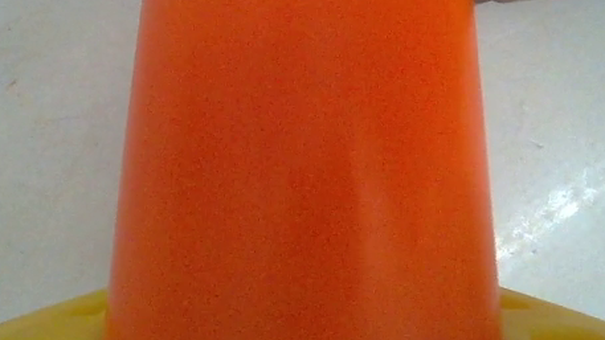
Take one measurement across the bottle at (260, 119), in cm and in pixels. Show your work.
Actual size ≈ 4.8 cm
Opposite edges: (127, 119), (482, 119)
Apparent size = 482 − 127 = 355 px
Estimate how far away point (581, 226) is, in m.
0.14
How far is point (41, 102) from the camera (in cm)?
12.5
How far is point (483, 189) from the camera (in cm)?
6.8
